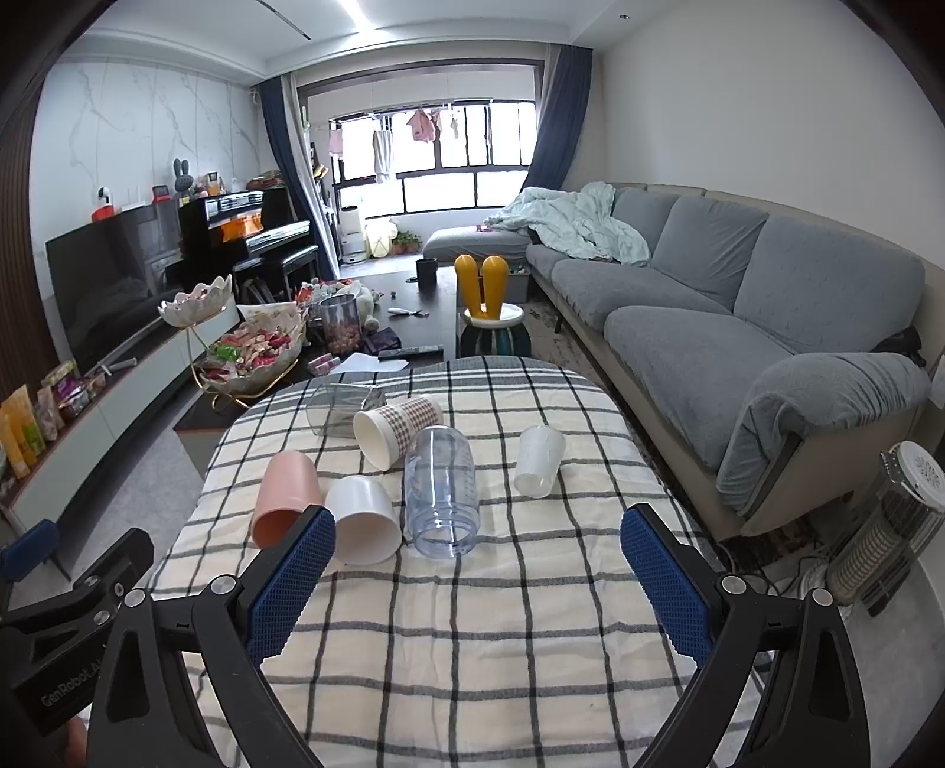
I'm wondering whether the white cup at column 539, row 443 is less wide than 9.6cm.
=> Yes.
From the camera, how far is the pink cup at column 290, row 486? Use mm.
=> Approximately 303mm.
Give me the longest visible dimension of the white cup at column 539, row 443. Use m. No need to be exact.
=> Approximately 0.08m.
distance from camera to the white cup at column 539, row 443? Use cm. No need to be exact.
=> Approximately 37cm.
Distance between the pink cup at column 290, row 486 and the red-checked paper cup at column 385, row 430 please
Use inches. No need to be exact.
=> Approximately 5in.
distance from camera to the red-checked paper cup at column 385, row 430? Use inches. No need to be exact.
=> Approximately 15in.
